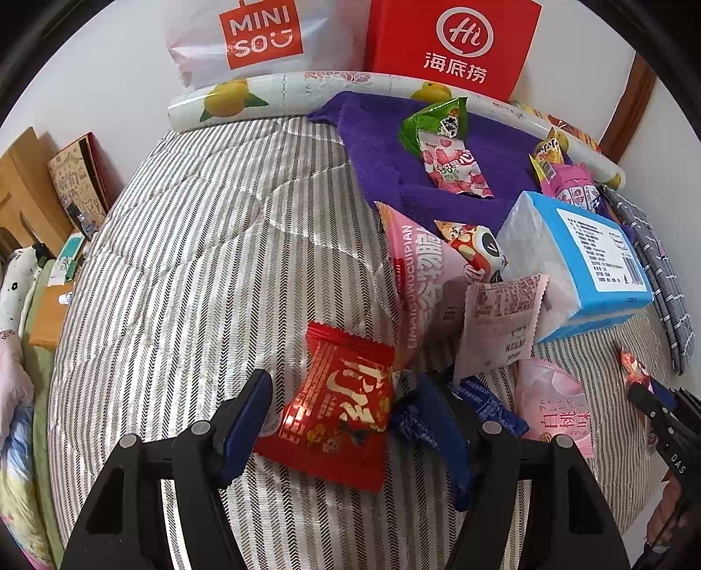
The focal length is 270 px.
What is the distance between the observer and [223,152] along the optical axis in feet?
0.741

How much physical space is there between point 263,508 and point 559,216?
0.777 feet

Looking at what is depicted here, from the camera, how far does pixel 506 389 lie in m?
0.133

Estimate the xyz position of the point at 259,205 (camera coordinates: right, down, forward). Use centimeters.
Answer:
(-6.6, -7.5, 18.9)

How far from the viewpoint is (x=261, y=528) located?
0.090 meters

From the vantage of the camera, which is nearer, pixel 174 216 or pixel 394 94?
pixel 174 216

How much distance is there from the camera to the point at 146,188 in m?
0.197

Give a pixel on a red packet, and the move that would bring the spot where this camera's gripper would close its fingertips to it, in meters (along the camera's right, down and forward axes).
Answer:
(337, 421), offset (-0.003, 0.010, -0.034)

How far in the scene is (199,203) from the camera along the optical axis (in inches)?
7.39

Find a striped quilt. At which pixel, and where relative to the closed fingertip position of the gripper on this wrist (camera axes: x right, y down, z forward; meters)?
(197, 272), offset (-0.096, -0.056, 0.025)

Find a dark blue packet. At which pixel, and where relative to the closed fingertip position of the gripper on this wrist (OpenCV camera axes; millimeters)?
[490, 403], offset (71, 14, -18)

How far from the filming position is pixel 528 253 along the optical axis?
0.475ft

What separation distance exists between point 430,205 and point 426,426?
122 mm

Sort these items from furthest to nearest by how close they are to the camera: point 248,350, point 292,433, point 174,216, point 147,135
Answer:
point 147,135 → point 174,216 → point 248,350 → point 292,433

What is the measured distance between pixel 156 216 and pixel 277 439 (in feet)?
0.671

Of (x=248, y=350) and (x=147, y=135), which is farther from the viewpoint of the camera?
(x=147, y=135)

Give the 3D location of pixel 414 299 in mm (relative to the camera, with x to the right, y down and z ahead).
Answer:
(30, -2, 116)

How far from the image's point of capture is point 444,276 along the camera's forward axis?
111 mm

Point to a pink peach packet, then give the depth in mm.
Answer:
[557,407], 104 mm

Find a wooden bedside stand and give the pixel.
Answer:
(47, 316)

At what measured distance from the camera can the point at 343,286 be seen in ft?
0.522

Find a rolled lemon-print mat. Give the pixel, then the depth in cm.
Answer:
[280, 91], 23.0 cm

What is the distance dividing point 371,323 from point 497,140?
33.4cm
